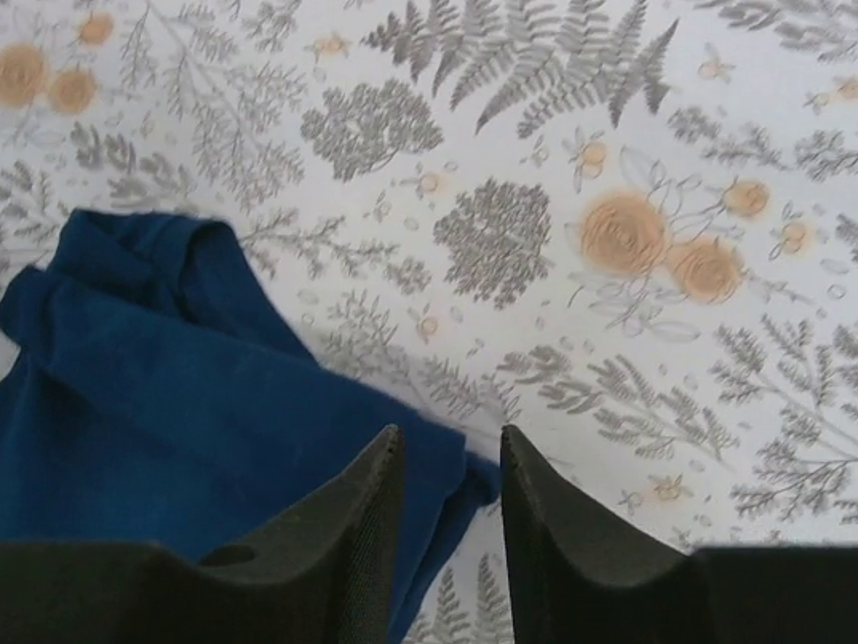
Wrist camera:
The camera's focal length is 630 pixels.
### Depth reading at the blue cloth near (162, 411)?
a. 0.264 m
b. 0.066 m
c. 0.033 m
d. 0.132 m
a

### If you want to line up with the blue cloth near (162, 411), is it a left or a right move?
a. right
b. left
b

